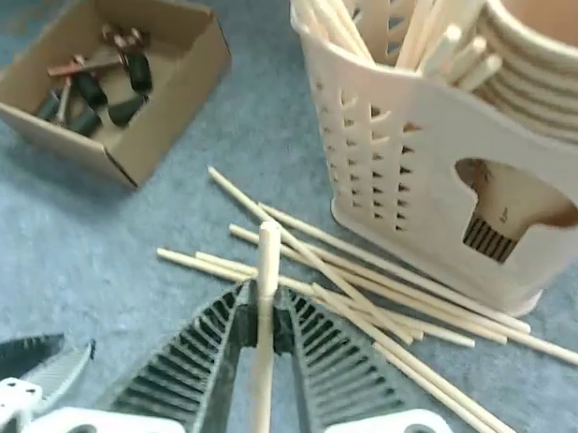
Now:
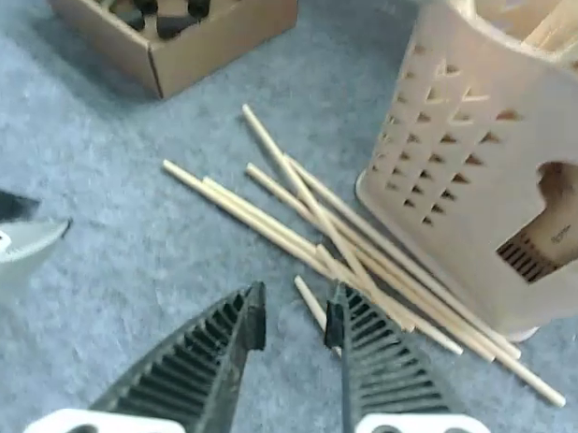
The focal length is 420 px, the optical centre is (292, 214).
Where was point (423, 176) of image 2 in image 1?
[375, 191]
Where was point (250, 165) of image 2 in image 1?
[231, 225]
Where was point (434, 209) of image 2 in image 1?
[398, 217]
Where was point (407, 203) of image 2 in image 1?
[377, 216]
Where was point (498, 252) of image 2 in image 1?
[464, 241]
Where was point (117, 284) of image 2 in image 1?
hidden
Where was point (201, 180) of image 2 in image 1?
[194, 256]
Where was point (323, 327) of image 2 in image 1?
hidden
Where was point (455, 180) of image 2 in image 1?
[400, 189]
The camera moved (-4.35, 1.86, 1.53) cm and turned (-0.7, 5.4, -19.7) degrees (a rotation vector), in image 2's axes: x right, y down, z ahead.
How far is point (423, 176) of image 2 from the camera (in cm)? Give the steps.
In image 1: (375, 191)
Lens distortion: small
With the camera's turn undone = (375, 191) rotated by (0.7, -5.4, 19.7) degrees = (339, 209)
Disparity in x = 339 - 423 = -84 px
Pixels from centre = 339 - 292 = 47 px
Depth = (focal length * move right - pixels from centre * move ahead) / disparity = (420 * (-4.35) - 47 * 1.53) / (-84) = (-1827 - 71.91) / (-84) = -1898.91 / (-84) = 22.6 cm
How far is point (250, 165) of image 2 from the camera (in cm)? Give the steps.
In image 1: (231, 225)
Lens distortion: small
With the camera's turn undone = (231, 225) rotated by (0.7, -5.4, 19.7) degrees = (191, 192)
Disparity in x = 191 - 250 = -59 px
Pixels from centre = 191 - 292 = -101 px
Depth = (focal length * move right - pixels from centre * move ahead) / disparity = (420 * (-4.35) - (-101) * 1.53) / (-59) = (-1827 - (-154.53)) / (-59) = -1672.47 / (-59) = 28.3 cm
